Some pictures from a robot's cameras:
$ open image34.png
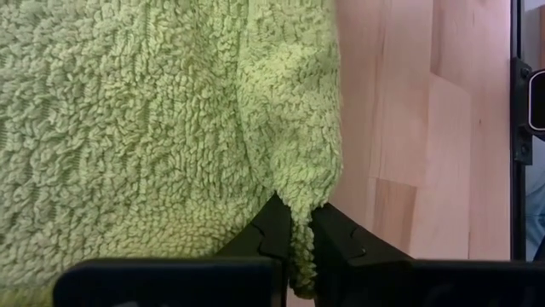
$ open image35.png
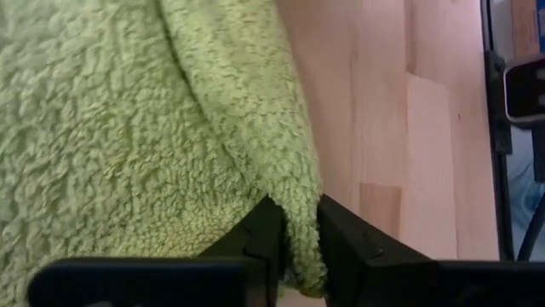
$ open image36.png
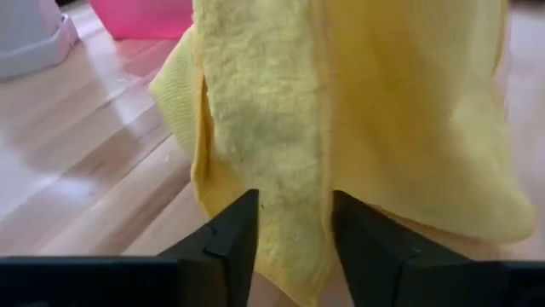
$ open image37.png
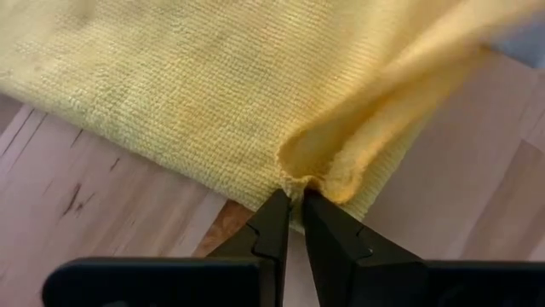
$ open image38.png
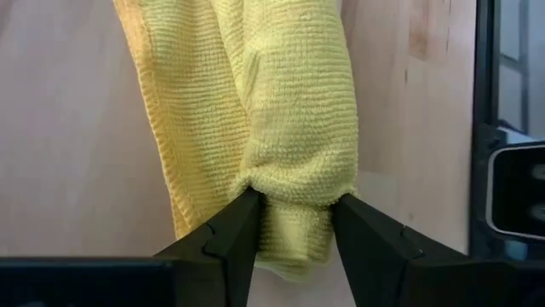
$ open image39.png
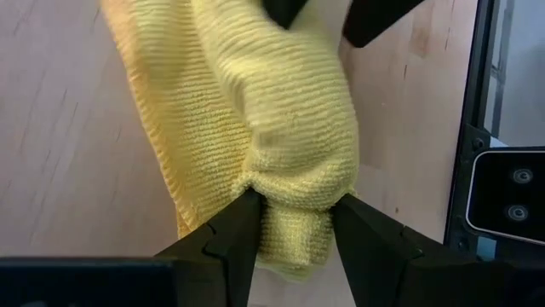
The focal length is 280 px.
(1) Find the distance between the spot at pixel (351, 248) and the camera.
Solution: 8.6 centimeters
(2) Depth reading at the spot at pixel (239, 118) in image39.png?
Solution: 10.3 centimeters
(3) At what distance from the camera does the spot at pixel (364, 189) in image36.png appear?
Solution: 13.6 centimeters
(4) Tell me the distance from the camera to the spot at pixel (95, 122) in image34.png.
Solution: 8.0 centimeters
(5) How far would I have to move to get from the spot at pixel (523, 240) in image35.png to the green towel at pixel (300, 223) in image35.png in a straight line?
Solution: 21.2 centimeters
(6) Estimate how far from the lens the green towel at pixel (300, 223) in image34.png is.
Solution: 8.4 centimeters
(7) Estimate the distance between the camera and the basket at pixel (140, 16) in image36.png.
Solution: 31.5 centimeters
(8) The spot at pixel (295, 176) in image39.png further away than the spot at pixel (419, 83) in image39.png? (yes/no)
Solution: no
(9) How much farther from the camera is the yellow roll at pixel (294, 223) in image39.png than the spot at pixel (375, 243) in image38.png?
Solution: 2.2 centimeters
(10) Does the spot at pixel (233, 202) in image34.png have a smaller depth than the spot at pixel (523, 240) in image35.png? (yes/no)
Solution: yes
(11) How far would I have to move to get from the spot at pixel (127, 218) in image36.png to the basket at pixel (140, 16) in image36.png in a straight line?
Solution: 25.6 centimeters
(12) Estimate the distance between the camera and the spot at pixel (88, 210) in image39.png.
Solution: 9.7 centimeters
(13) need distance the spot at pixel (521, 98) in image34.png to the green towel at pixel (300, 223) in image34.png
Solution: 19.6 centimeters
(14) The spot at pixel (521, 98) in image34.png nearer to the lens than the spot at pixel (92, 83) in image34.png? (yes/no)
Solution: no
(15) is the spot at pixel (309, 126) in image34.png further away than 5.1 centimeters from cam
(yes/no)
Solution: yes
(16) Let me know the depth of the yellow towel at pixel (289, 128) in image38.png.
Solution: 9.3 centimeters
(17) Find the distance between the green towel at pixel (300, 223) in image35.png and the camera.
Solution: 8.2 centimeters
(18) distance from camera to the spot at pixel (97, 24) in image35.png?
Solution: 7.8 centimeters
